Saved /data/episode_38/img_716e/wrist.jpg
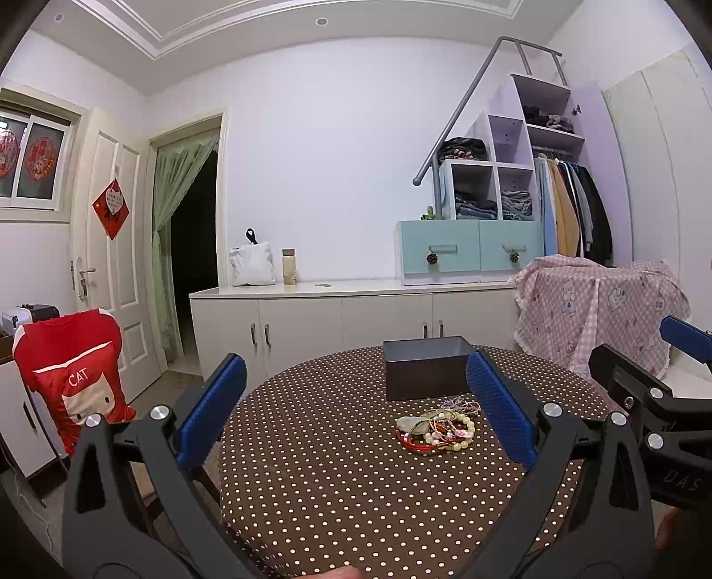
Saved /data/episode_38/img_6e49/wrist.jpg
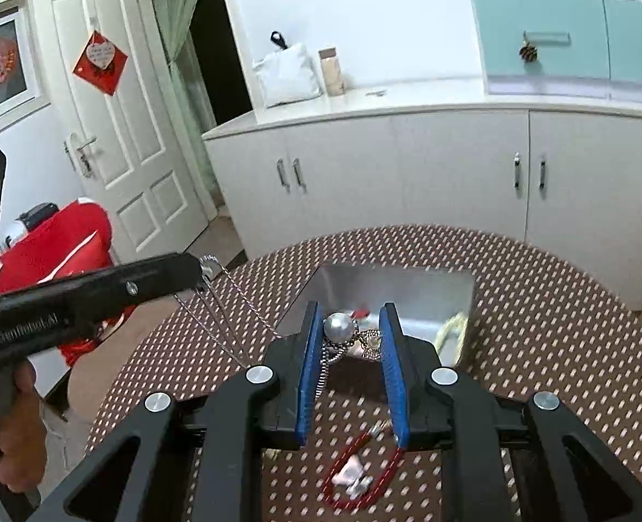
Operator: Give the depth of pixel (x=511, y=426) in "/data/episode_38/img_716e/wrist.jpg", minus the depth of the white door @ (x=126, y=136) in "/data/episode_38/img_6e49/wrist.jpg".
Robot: -1575mm
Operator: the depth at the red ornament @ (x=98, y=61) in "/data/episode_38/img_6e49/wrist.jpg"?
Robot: Approximately 1341mm
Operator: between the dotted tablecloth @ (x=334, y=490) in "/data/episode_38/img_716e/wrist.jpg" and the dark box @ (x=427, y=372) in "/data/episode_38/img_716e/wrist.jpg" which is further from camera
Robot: The dark box
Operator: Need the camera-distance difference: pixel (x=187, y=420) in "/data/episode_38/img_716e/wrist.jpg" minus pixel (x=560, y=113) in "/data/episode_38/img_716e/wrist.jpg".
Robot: Approximately -1149mm
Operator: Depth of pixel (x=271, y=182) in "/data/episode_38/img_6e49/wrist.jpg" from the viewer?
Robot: Approximately 1176mm
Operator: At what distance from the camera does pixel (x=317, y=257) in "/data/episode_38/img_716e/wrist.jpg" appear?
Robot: Approximately 1579mm
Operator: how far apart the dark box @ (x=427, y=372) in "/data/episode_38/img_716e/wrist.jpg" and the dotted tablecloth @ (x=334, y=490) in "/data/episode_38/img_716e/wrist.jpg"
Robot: Approximately 218mm
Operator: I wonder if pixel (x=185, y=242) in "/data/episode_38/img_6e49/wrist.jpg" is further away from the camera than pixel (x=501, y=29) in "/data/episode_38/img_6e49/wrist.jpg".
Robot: Yes
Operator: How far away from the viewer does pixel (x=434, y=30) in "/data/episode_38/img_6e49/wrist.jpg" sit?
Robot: Approximately 971mm
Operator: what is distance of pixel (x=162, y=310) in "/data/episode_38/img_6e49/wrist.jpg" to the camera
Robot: Approximately 920mm
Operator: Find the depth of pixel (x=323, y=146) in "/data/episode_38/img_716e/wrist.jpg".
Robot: Approximately 1542mm
